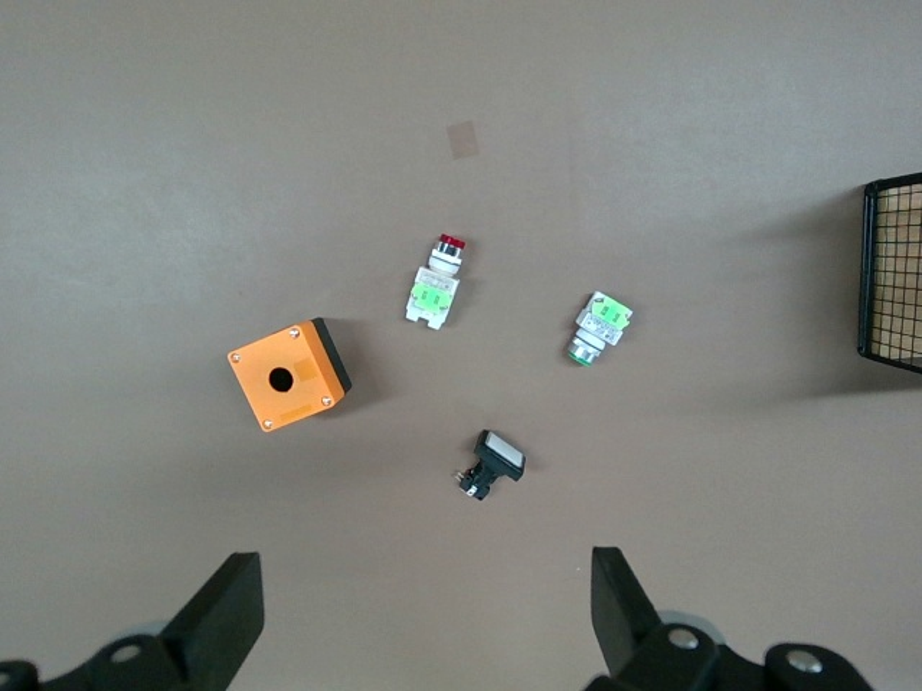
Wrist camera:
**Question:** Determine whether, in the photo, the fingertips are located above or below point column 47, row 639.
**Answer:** Above

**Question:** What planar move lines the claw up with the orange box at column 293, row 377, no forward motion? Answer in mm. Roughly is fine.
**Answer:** 142 mm left, 11 mm up

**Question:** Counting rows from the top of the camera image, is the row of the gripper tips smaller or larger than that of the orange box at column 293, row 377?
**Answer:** Larger

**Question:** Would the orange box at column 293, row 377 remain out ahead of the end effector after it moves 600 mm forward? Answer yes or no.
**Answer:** No

